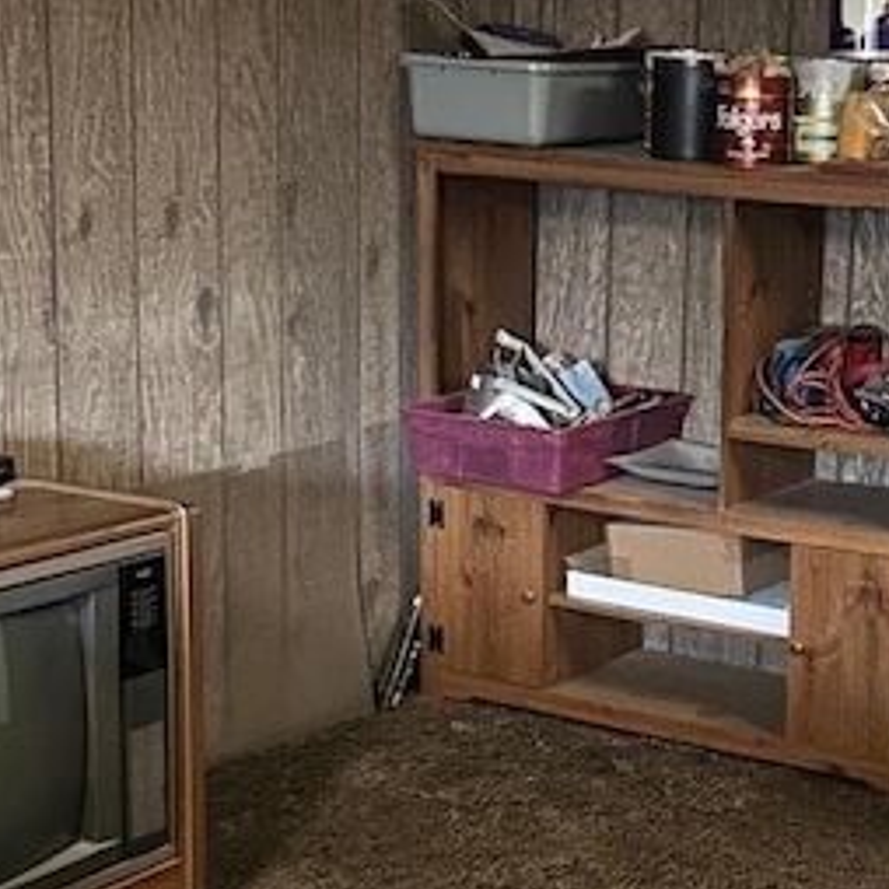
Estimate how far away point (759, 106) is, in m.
3.783
